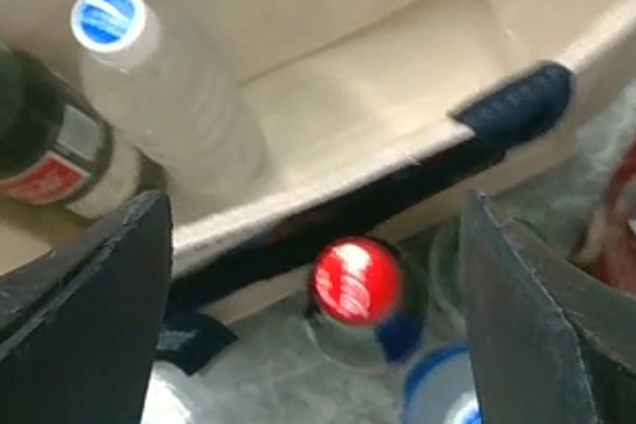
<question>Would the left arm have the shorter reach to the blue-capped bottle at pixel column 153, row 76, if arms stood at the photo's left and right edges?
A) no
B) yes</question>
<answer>B</answer>
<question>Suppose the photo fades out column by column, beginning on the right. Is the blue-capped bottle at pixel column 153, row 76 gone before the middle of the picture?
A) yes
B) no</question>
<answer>B</answer>
